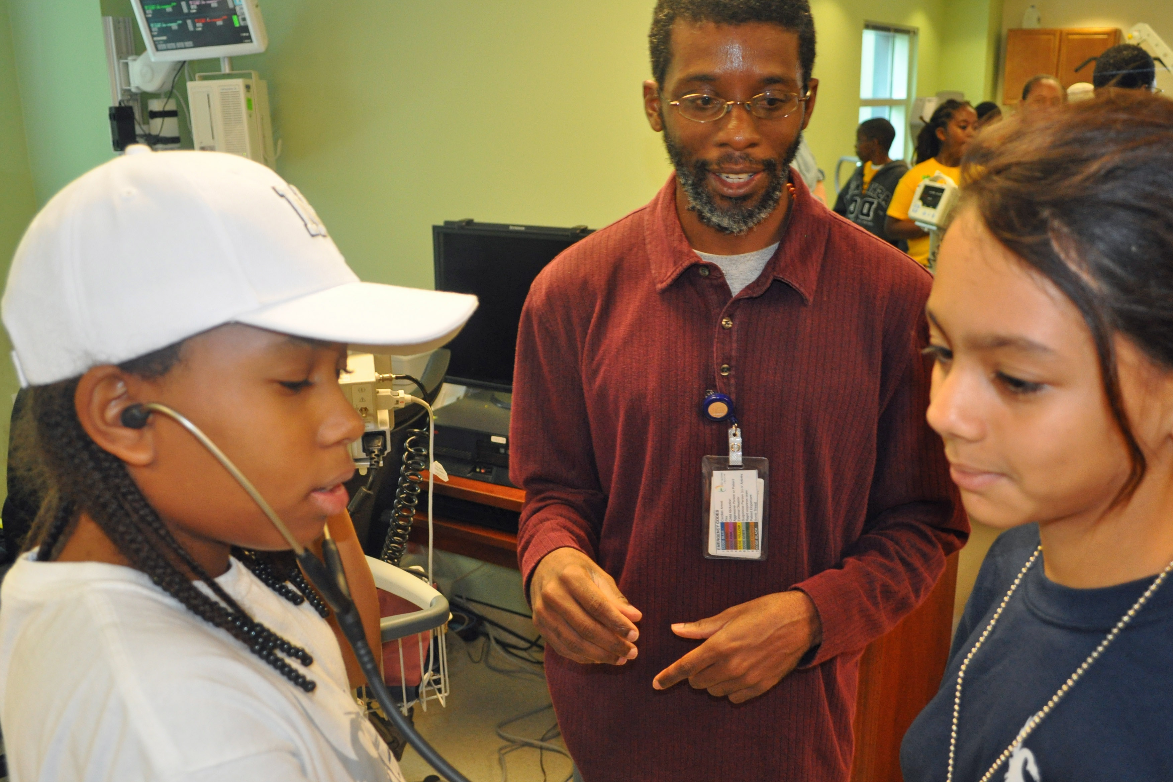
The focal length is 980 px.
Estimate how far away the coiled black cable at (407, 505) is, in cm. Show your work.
Opposite edges: (421, 431), (392, 563)
Physical size ≈ 26.4 cm
Size in the image = √((421 − 392)² + (563 − 431)²) = 135 px
Depth = focal length × physical size / size in the image = 980 × 26.4 / 135 = 191.6 cm
